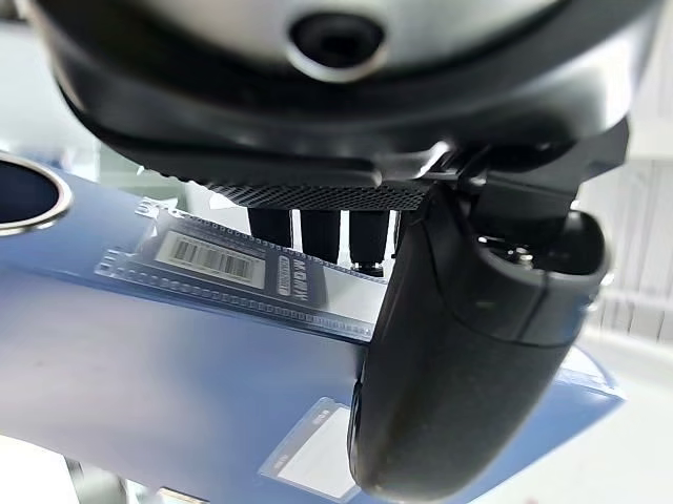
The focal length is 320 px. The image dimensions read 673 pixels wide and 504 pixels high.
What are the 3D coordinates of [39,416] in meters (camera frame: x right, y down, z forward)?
(-0.123, 0.060, 0.123)

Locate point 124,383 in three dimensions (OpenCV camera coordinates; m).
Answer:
(-0.081, 0.042, 0.113)

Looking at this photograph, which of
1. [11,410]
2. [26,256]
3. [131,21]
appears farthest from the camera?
[11,410]

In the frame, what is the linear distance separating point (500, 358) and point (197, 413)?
0.380 ft

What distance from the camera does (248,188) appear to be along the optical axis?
0.262 ft

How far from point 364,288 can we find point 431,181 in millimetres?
54

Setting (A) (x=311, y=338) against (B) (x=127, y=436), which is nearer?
(A) (x=311, y=338)

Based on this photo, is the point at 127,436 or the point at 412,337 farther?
the point at 127,436

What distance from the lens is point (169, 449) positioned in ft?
0.443

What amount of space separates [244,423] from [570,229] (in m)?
0.126

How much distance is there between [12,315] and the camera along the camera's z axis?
9.6 cm

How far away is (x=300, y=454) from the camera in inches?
5.31

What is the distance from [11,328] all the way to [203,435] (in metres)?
0.075

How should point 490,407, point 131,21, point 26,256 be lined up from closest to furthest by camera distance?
point 131,21 < point 490,407 < point 26,256

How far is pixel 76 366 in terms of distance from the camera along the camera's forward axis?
10.8 cm

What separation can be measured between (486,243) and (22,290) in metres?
0.125

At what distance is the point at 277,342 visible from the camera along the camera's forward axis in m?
0.100

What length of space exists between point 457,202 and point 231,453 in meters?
0.141

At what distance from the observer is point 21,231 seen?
9.6 centimetres

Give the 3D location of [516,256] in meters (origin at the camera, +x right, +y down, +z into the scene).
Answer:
(0.030, -0.001, 0.057)

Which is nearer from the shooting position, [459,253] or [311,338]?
[459,253]

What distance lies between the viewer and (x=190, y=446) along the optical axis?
13.5 cm

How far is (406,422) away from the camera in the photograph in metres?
0.072
